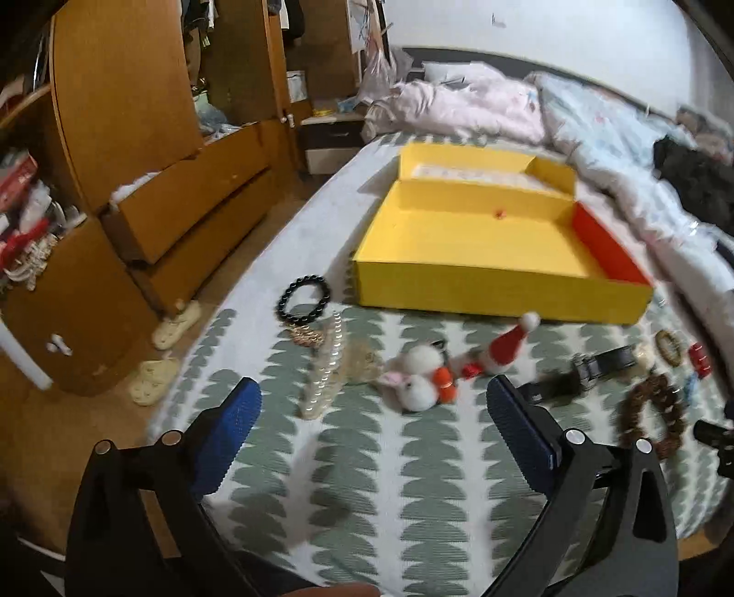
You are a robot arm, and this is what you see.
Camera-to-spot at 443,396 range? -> Looks like 20.7 centimetres.
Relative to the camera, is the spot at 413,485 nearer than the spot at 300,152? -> Yes.
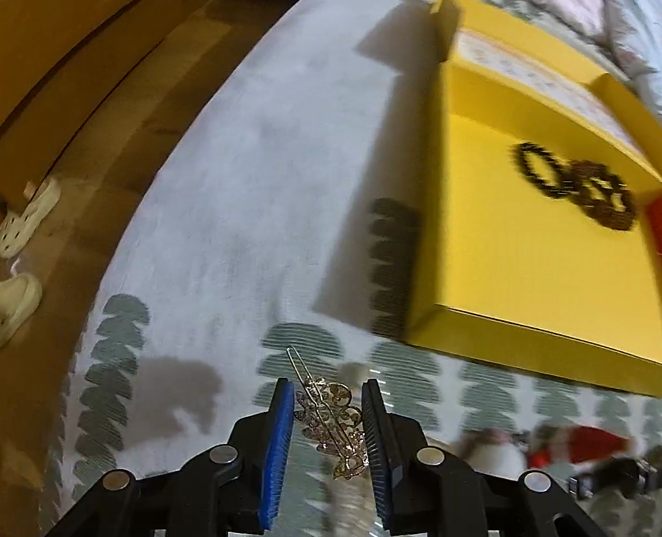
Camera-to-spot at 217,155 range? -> Looks like 26.3 centimetres.
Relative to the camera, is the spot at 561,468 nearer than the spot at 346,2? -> Yes.
